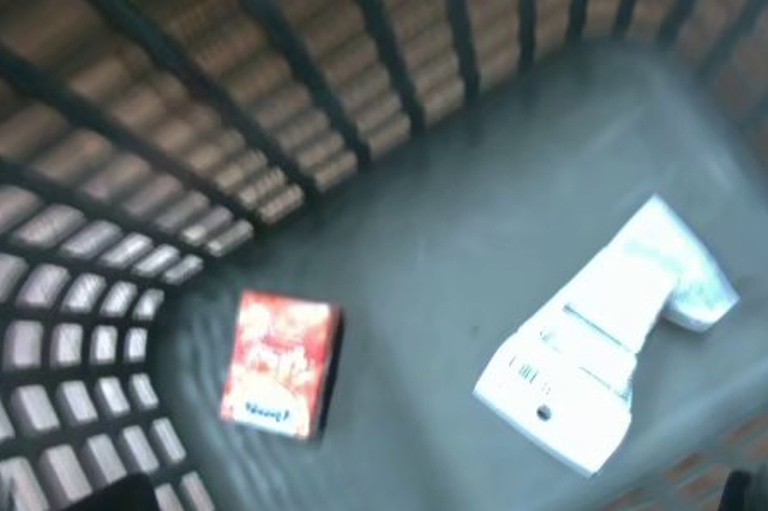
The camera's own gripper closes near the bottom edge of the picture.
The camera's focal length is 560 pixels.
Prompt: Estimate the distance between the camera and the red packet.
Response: That's 31.1 cm.

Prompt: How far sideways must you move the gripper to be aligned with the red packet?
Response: Roughly 8.6 cm to the left.

